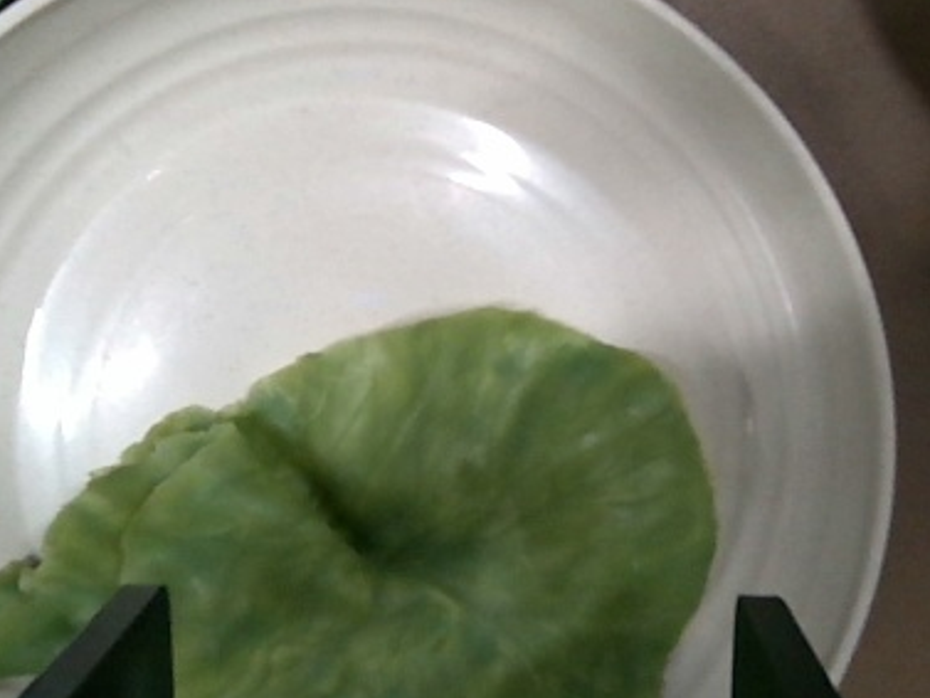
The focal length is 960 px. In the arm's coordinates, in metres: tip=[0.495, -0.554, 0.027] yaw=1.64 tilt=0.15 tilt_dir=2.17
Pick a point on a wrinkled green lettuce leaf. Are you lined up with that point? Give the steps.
Wrinkled green lettuce leaf: pixel (432, 553)
Spot straight below the gripper: (448, 612)
Offset right in the picture ≈ -0.002 m
Offset up in the picture ≈ 0.011 m
Picture right, in the arm's axes = (cos(yaw), sin(yaw)) = (cos(1.64), sin(1.64)) = (-0.069, 0.998)
Picture up, in the arm's axes = (-sin(yaw), cos(yaw)) = (-0.998, -0.069)
Move = offset right * picture right + offset up * picture up = -0.002 * (-0.069, 0.998) + 0.011 * (-0.998, -0.069) = (-0.011, -0.003) m
Goal = tip + move = (0.495, -0.554) + (-0.011, -0.003) = (0.484, -0.557) m
Distance to move = sqrt((-0.011)^2 + (-0.003)^2) = 0.011 m
Lined up (within 0.02 m)? 0.011 < 0.02, so yes
